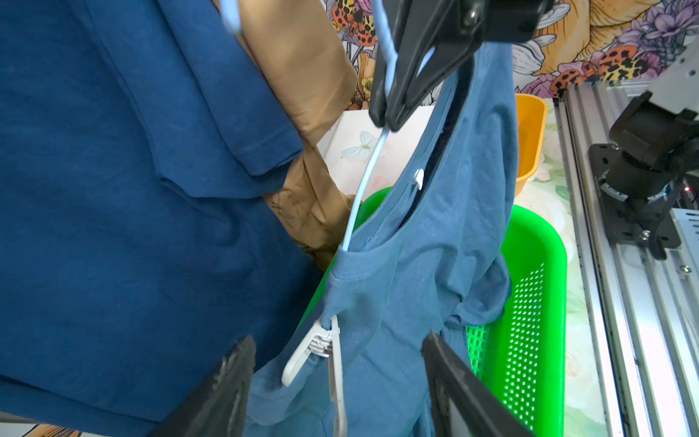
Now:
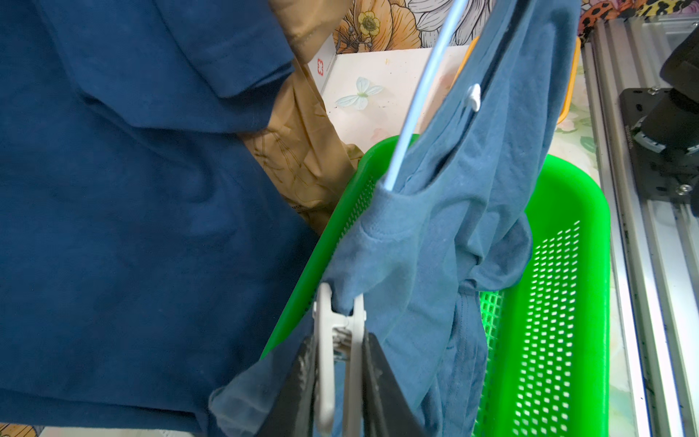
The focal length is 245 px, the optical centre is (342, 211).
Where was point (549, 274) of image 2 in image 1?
[524, 311]
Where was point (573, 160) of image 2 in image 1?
[550, 207]
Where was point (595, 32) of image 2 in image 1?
[567, 94]
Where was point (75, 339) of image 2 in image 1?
[123, 358]
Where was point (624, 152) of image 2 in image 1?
[594, 199]
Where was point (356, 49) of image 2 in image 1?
[360, 106]
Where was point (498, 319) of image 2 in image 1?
[484, 352]
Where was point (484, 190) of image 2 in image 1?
[453, 238]
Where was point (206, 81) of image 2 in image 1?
[242, 165]
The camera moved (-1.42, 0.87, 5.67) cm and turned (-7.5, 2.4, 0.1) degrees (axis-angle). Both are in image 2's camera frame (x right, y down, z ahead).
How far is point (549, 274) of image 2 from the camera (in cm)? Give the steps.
Match in image 1: (524, 311)
Lens distortion: small
Without the rotation = (524, 311) rotated by (7.5, -2.4, -0.1) degrees = (502, 273)
Disparity in x = 502 - 549 = -47 px
Pixels from centre = 502 - 342 = 160 px
Depth = (focal length × move right - pixels from centre × move ahead) / disparity = (245 × (-1.42) - 160 × 5.67) / (-47) = (-347.9 - 907.2) / (-47) = -1255.1 / (-47) = 26.7 cm
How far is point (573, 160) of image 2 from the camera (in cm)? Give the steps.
Match in image 1: (550, 207)
Lens distortion: small
Without the rotation = (550, 207) rotated by (7.5, -2.4, -0.1) degrees = (535, 175)
Disparity in x = 535 - 573 = -38 px
Pixels from centre = 535 - 342 = 193 px
Depth = (focal length × move right - pixels from centre × move ahead) / disparity = (245 × (-1.42) - 193 × 5.67) / (-38) = (-347.9 - 1094.31) / (-38) = -1442.21 / (-38) = 38.0 cm
